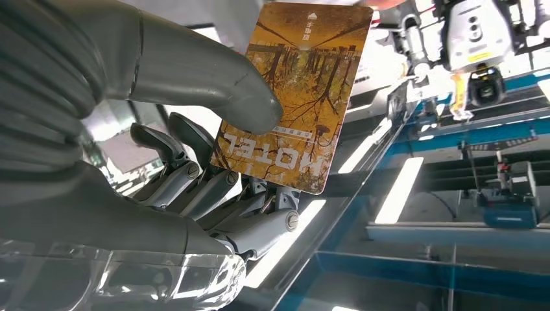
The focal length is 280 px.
| closer to viewer the spot at (456,15) vs the spot at (380,240) | The spot at (456,15) |
| closer to viewer the spot at (535,209) vs the spot at (404,229) | The spot at (535,209) |
| closer to viewer the spot at (495,92) vs the spot at (370,271) | The spot at (495,92) |
